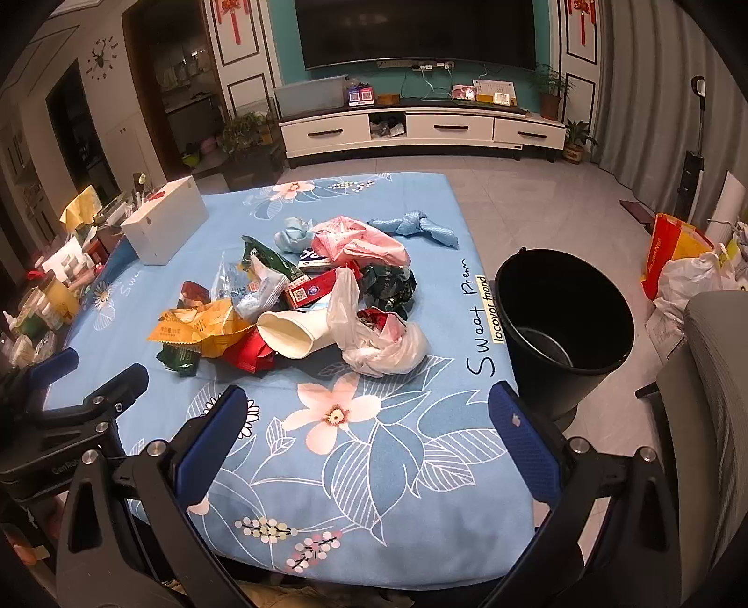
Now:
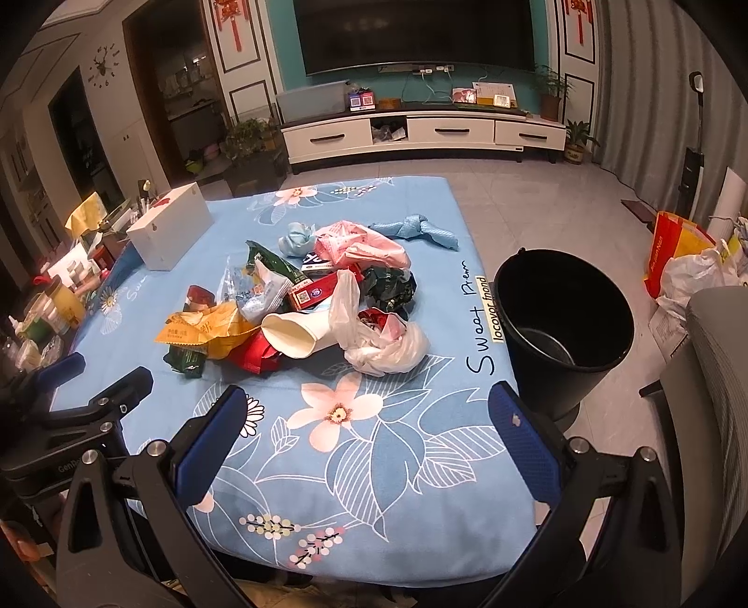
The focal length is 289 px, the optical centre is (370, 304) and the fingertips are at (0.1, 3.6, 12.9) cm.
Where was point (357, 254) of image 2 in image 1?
[356, 251]
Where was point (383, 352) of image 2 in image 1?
[382, 353]
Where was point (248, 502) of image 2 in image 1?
[244, 504]
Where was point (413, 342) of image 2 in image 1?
[413, 343]
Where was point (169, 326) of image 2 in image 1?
[162, 324]
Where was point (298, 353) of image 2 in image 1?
[295, 353]
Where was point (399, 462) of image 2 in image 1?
[397, 465]
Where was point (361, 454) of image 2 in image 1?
[359, 457]
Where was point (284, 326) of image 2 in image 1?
[280, 324]
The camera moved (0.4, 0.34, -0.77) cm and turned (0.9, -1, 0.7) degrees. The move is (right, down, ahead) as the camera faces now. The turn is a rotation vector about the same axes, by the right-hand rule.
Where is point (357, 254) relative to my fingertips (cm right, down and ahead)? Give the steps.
Same point in image 1: (356, 251)
Lens distortion: small
With the camera's turn undone = (356, 251) rotated by (-0.9, 1, -0.7) degrees = (360, 256)
Disparity in x = 360 - 357 = 3 px, too small to triangulate
Depth ≈ 33.2 cm
Right of the camera = (x - centre x) × depth / focal length = (357 - 370) × 33.2 / 289 = -1.5 cm
Down from the camera = (y - centre y) × depth / focal length = (254 - 304) × 33.2 / 289 = -5.7 cm
Offset = (right, down, depth) - fingertips = (-1.5, -5.7, 33.2) - (0.1, 3.6, 12.9) = (-1.6, -9.3, 20.3) cm
Between the fingers? no
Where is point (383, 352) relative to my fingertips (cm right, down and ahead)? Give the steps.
Same point in image 1: (382, 353)
Lens distortion: small
With the camera's turn undone = (382, 353) rotated by (-0.9, 1, -0.7) degrees = (388, 358)
Disparity in y = 358 - 352 = 6 px, too small to triangulate
Depth ≈ 25.3 cm
Right of the camera = (x - centre x) × depth / focal length = (383 - 370) × 25.3 / 289 = 1.1 cm
Down from the camera = (y - centre y) × depth / focal length = (352 - 304) × 25.3 / 289 = 4.2 cm
Offset = (right, down, depth) - fingertips = (1.1, 4.2, 25.3) - (0.1, 3.6, 12.9) = (1.0, 0.6, 12.4) cm
Between the fingers? no
